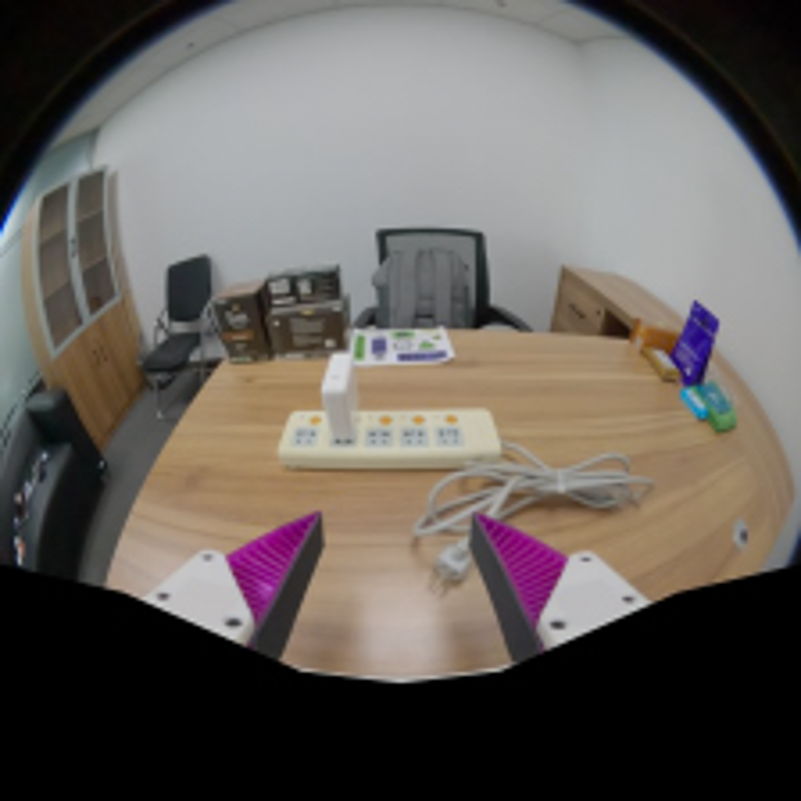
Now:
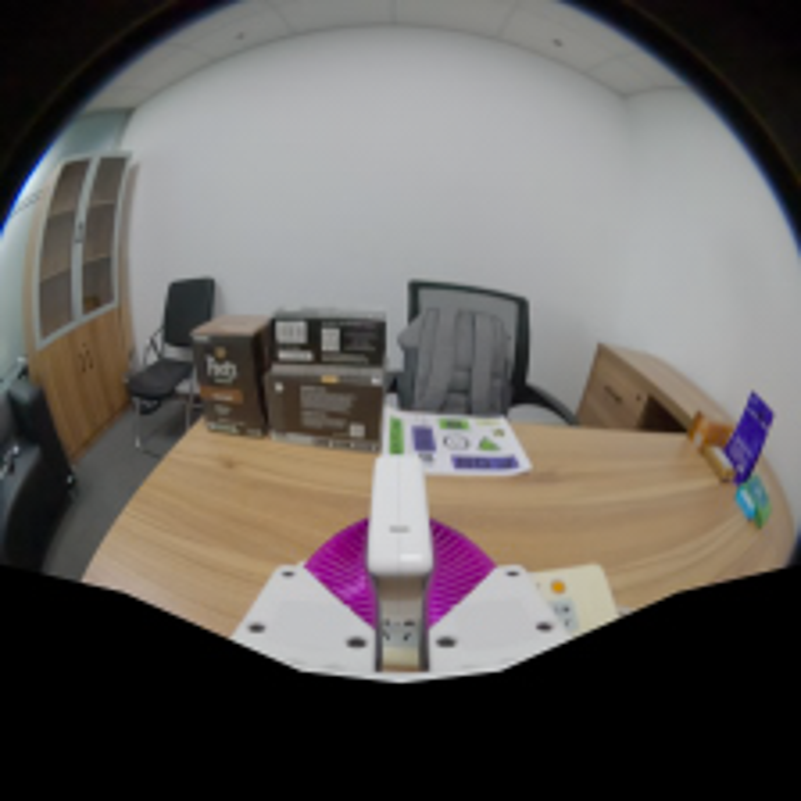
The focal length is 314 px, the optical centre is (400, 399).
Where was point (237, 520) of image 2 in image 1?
[257, 407]
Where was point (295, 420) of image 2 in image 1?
[289, 343]
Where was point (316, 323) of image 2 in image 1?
[294, 278]
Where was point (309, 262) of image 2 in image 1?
[291, 226]
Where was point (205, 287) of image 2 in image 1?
[202, 264]
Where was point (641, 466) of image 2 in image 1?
[564, 358]
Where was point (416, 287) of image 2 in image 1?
[383, 235]
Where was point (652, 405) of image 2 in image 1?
[609, 318]
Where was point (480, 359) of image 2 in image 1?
[441, 288]
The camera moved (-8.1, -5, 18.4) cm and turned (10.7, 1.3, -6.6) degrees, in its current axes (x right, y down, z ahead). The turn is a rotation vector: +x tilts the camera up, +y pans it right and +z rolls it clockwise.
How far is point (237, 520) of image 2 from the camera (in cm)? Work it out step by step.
Same point in image 1: (257, 407)
Lens distortion: too large to triangulate
Depth ≈ 26.3 cm
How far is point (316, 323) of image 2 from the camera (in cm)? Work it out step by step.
Same point in image 1: (294, 278)
Lens distortion: too large to triangulate
Depth ≈ 32.1 cm
